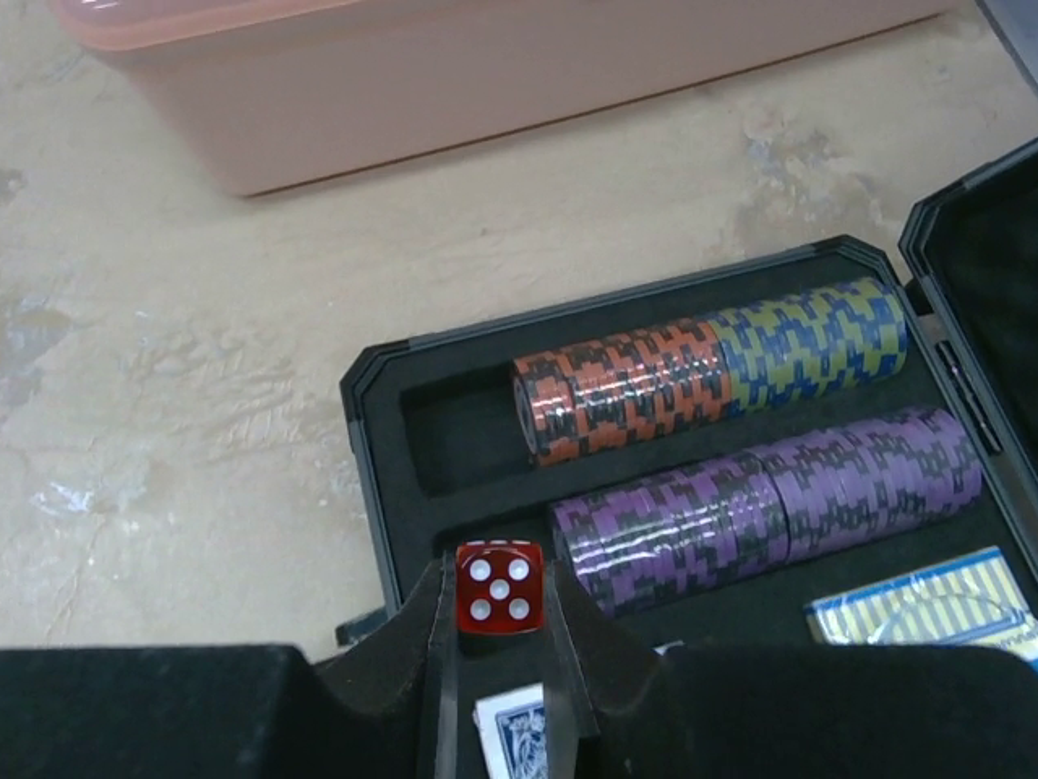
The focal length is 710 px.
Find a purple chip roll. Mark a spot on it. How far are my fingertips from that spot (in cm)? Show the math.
Where the fingertips would meet: pixel (502, 572), depth ≈ 14.6 cm
Purple chip roll: pixel (772, 503), depth ≈ 21.3 cm
Ahead = object depth − fingertip depth = 21.3 − 14.6 = 6.7 cm
Right of the fingertips ≈ 8.1 cm
Down from the fingertips ≈ -0.4 cm
Straight-line distance = √(ahead² + right² + down²) = √(6.7² + 8.1² + (-0.4)²) = 10.5 cm
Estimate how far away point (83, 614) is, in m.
0.265
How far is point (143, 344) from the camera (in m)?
0.303
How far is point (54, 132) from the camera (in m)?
0.339
